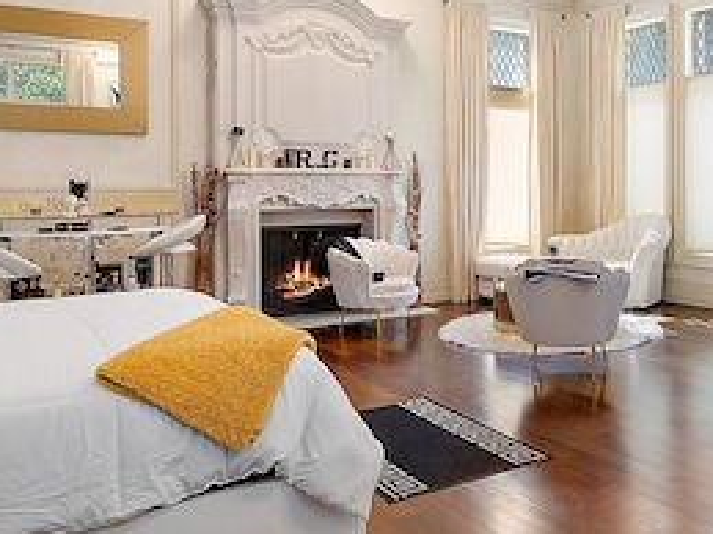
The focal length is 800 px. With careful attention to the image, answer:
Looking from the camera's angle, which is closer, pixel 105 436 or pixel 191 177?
pixel 105 436

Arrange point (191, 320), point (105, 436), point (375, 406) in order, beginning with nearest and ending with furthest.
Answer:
point (105, 436)
point (191, 320)
point (375, 406)

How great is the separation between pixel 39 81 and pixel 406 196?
2.93m

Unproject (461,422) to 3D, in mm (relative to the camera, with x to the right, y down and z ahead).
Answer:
(531, 745, 3972)

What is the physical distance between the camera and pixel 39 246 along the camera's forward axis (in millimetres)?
5885

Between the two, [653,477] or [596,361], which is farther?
[596,361]

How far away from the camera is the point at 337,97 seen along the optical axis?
7.05m

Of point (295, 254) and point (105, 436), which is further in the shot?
point (295, 254)

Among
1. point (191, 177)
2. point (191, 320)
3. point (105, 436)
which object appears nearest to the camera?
point (105, 436)

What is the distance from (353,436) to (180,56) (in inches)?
194

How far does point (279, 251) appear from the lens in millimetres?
7091

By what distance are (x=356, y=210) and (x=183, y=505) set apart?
5.00 metres

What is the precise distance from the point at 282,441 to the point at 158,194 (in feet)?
15.2

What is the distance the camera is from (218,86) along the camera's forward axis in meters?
6.70

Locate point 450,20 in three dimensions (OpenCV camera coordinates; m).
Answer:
(0.89, -2.36, 7.45)

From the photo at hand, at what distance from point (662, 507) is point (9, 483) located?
6.57ft

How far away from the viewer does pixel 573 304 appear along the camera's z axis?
4.53 metres

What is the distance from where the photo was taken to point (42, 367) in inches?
95.5

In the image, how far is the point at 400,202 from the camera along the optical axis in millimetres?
7295

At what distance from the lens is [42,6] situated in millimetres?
6345

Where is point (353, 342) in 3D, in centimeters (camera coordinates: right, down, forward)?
(3, 53, 604)

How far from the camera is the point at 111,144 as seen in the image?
6609mm

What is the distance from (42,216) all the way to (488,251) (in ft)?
12.4
